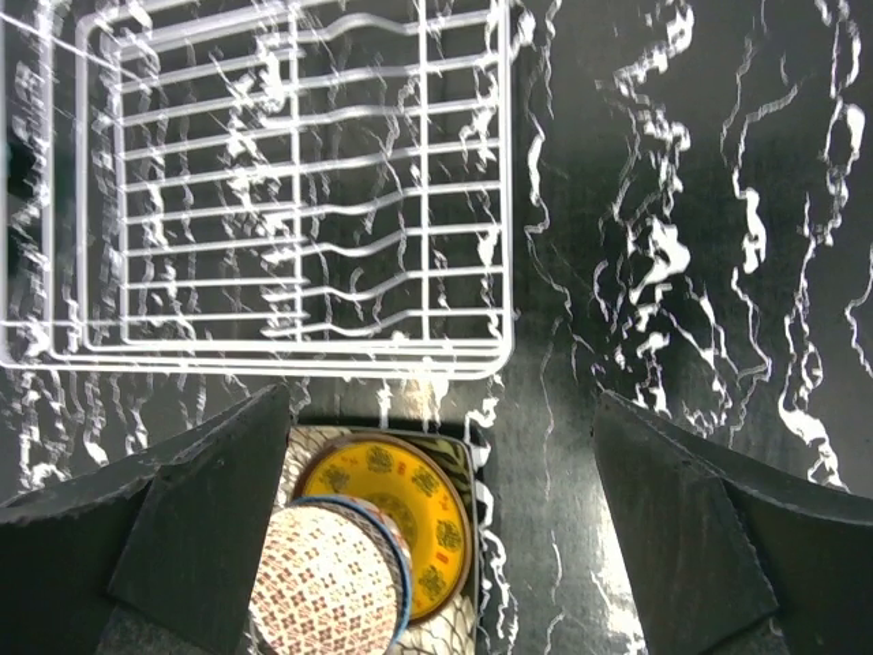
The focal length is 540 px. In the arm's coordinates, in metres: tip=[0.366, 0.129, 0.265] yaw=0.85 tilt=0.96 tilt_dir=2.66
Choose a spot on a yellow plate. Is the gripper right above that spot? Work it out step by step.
Yellow plate: at (379, 470)
Going straight down, the gripper lands at: (552, 374)
Offset right in the image ≈ -0.131 m
Offset up in the image ≈ -0.074 m
Image right, in the arm's axes = (cos(yaw), sin(yaw)) = (cos(0.85), sin(0.85)) = (0.660, 0.751)
Image up, in the arm's axes = (-sin(yaw), cos(yaw)) = (-0.751, 0.660)
Move = offset right × image right + offset up × image up = -0.131 × (0.660, 0.751) + (-0.074) × (-0.751, 0.660) = (-0.031, -0.147) m
New position = tip + move = (0.366, 0.129) + (-0.031, -0.147) = (0.335, -0.018) m
Length of the move = √((-0.031)² + (-0.147)²) = 0.150 m
Lined up (within 0.02 m)? 0.150 ≥ 0.02, so no
